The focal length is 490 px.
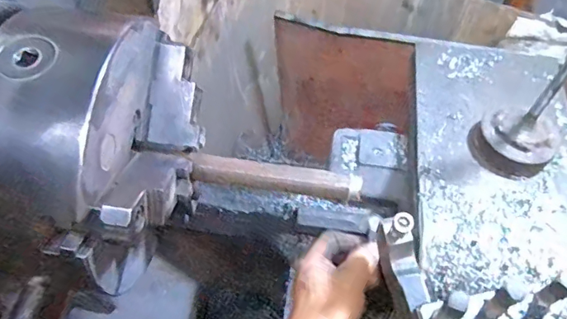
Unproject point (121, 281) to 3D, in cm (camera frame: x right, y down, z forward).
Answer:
(-13.3, 10.1, 40.0)

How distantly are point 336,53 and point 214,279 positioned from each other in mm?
555

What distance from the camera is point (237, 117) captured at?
1252 mm

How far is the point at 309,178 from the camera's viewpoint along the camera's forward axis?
0.404 m

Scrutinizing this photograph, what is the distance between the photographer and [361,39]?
1053mm

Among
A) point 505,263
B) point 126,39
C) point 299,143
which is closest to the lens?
point 126,39

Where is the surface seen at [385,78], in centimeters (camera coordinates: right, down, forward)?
(23.2, -18.3, 113.4)

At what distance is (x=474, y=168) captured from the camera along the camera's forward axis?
572mm

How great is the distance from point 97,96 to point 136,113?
0.242 feet

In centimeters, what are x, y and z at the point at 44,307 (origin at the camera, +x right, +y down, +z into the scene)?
(-25.5, 15.8, 51.5)

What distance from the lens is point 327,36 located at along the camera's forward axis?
1064 mm

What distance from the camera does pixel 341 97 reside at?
4.073ft

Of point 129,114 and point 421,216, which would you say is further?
point 421,216

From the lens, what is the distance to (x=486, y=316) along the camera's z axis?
1.030 ft

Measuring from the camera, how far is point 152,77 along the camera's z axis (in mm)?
403

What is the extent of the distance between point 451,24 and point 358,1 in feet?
0.717

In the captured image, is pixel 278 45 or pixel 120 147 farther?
pixel 278 45

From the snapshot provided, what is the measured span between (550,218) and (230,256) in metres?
0.535

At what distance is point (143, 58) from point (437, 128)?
0.372m

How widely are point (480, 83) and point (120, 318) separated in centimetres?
58.0

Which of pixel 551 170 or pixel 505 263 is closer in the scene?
pixel 505 263

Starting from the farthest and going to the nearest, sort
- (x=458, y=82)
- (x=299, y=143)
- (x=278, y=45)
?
1. (x=299, y=143)
2. (x=278, y=45)
3. (x=458, y=82)

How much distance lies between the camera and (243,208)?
65.4 cm
